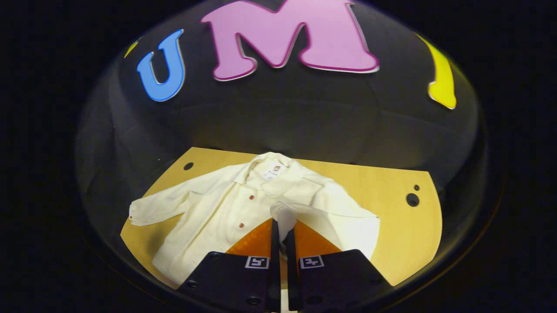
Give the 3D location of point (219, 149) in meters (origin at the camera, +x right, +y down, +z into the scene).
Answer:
(-0.267, -0.051, 0.571)

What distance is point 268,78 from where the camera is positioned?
0.840ft

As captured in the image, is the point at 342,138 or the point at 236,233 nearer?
the point at 236,233

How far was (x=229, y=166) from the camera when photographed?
0.469 metres

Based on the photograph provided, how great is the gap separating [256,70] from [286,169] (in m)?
0.325

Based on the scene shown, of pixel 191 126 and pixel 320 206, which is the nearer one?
pixel 320 206

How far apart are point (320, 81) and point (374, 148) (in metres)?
0.258

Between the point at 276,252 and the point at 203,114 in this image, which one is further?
the point at 203,114

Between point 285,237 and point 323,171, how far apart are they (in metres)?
0.347

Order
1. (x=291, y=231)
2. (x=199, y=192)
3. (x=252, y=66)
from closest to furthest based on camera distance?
(x=291, y=231) < (x=252, y=66) < (x=199, y=192)

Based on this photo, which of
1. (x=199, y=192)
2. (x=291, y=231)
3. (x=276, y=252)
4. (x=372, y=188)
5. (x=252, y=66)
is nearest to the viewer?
(x=276, y=252)

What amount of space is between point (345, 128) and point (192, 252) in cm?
52.6

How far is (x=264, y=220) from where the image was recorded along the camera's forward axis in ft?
0.941

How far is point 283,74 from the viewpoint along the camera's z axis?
0.242 metres

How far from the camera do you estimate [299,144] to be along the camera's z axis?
0.412 meters

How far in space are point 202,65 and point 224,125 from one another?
0.773 feet

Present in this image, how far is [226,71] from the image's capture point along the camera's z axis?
9.84 inches

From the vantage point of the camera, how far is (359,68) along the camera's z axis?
0.594 ft

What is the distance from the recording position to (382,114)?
0.250m

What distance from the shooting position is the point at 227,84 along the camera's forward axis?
0.284 m

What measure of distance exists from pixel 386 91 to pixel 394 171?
1.051ft

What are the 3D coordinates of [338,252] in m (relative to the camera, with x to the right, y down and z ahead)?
(0.037, 0.066, 0.064)

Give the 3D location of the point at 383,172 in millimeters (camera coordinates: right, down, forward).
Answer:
(347, 49, 375)
